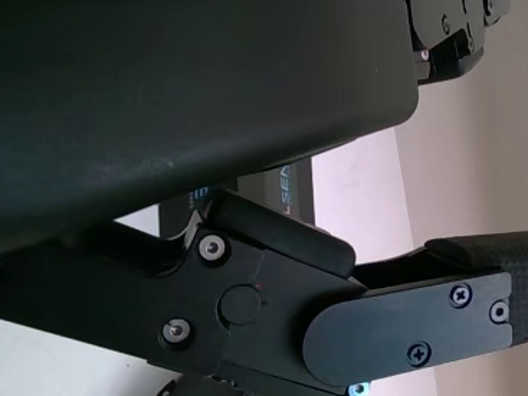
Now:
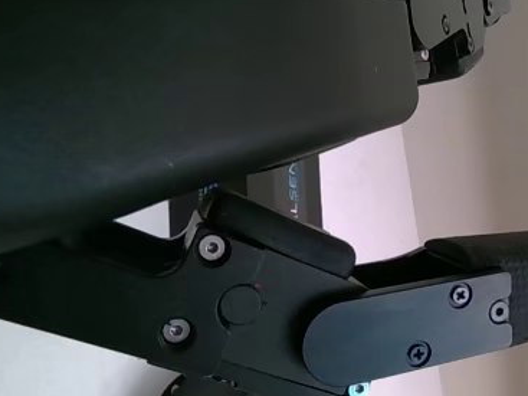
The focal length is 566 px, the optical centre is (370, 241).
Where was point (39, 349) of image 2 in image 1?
[25, 357]
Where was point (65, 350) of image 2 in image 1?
[52, 358]
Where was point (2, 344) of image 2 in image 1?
out of view
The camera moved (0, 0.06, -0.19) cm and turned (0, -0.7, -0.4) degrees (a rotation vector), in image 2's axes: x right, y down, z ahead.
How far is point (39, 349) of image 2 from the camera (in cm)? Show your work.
In image 1: (25, 357)
Lens distortion: small
With the camera's turn undone = (25, 357) rotated by (0, 0.7, 0.4) degrees = (34, 354)
Parallax in x = 34 − 39 = -5 px, too small to triangulate
Depth ≈ 11.2 cm
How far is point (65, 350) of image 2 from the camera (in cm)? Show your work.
In image 1: (52, 358)
Lens distortion: small
With the camera's turn undone = (52, 358) rotated by (0, 0.7, 0.4) degrees = (60, 355)
Parallax in x = 60 − 65 = -5 px, too small to triangulate
Depth ≈ 11.7 cm
